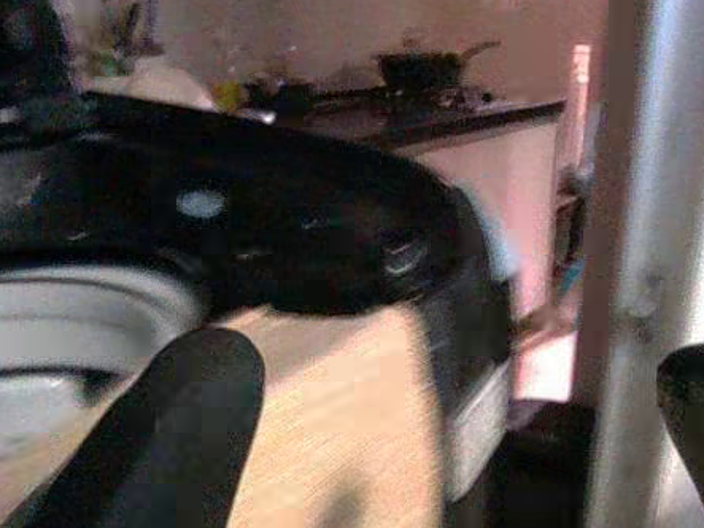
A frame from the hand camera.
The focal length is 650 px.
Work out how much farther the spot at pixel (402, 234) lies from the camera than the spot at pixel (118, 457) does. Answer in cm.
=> Just about 26.0 cm.
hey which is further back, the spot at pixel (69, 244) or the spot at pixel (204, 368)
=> The spot at pixel (69, 244).
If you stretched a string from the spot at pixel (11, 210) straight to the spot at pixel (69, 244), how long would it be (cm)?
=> 4.4 cm or so.
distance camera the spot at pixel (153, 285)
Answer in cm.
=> Somewhere near 49.4 cm.
